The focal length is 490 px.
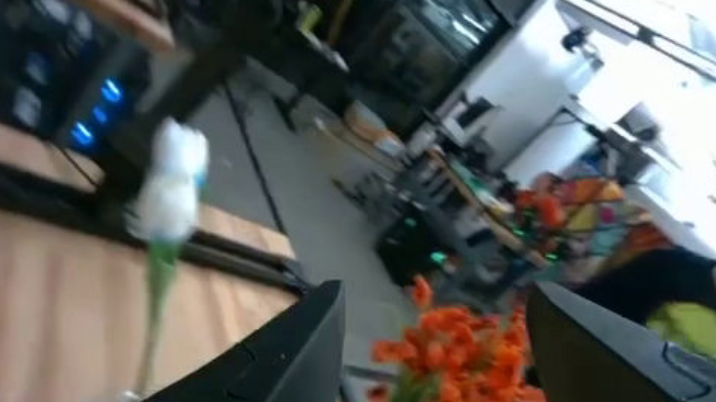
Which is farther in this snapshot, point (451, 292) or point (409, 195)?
point (409, 195)

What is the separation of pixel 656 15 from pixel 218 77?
10.710ft

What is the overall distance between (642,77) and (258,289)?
5033mm

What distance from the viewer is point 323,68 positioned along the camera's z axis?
5.11 meters

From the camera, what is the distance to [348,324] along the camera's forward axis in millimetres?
2797

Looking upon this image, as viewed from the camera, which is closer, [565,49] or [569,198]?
[569,198]

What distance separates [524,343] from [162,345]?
43.9 cm

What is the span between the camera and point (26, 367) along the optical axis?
500mm

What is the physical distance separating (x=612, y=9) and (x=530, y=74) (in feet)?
5.97

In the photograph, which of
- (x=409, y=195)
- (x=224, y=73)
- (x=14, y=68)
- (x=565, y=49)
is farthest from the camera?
(x=565, y=49)

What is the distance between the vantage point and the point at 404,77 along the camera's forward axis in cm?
538.3

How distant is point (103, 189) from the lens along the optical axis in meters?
0.70

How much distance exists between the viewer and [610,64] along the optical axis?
479.3 centimetres

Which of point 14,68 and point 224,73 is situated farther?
point 14,68

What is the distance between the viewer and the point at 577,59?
489.6 cm

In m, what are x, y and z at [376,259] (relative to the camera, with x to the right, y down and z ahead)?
(0.149, 0.453, 3.815)

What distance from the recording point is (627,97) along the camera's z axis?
4.73 metres

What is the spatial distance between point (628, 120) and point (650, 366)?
17.897ft

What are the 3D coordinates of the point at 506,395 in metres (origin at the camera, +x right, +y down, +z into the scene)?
(0.131, 0.171, 0.415)

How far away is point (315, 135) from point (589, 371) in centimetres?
521.7

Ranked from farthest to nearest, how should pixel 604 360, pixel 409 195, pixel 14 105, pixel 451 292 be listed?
pixel 409 195, pixel 451 292, pixel 14 105, pixel 604 360

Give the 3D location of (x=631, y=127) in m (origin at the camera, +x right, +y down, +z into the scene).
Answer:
(2.746, -0.738, 4.719)

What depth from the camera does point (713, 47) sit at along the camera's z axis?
274.4 centimetres
